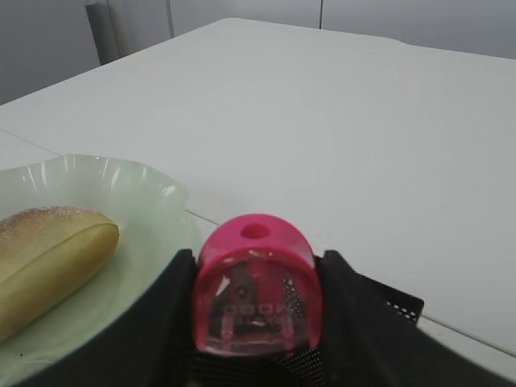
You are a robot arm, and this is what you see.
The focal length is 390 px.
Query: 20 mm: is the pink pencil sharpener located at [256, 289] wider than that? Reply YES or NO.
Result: YES
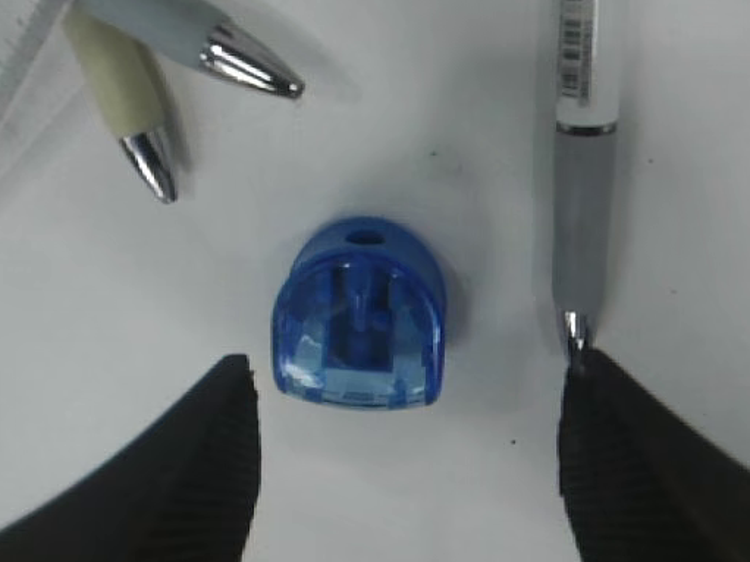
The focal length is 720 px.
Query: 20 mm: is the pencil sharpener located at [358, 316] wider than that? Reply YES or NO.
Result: YES
